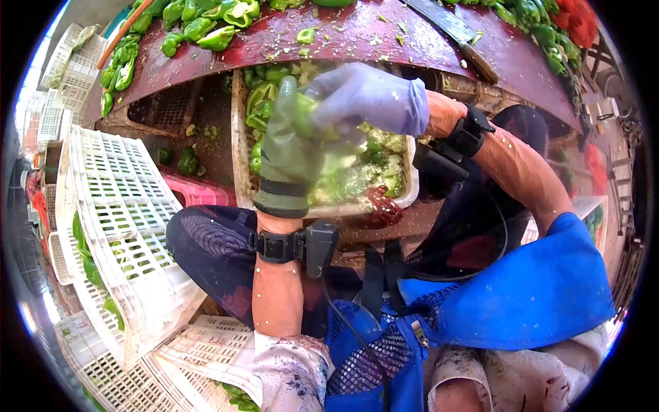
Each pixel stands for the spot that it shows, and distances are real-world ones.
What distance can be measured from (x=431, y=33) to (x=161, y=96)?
111.5 centimetres

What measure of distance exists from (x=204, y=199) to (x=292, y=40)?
1.436 ft

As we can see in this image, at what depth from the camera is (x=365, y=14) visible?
0.964 feet

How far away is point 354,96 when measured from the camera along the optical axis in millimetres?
176

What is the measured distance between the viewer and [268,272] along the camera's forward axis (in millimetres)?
227

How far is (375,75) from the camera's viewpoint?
0.17m

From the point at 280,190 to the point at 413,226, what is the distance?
547 millimetres

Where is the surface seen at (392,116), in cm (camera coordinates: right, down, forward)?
(5.9, -7.1, 18.0)

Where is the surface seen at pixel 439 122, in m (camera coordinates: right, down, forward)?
(0.108, -0.068, 0.176)

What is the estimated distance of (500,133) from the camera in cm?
16.0

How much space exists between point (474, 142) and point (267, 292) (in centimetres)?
28.3

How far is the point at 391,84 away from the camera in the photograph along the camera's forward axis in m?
0.17

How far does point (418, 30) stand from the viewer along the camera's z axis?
0.29 m

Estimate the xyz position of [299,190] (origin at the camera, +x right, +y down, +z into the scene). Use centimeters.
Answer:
(-3.1, -0.2, 22.9)

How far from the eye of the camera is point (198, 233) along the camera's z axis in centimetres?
24.4

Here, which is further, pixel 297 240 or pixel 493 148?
pixel 297 240

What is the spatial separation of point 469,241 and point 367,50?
35.8 centimetres

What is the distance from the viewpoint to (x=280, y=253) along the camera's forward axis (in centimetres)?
22.3

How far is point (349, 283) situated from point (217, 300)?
0.703 feet
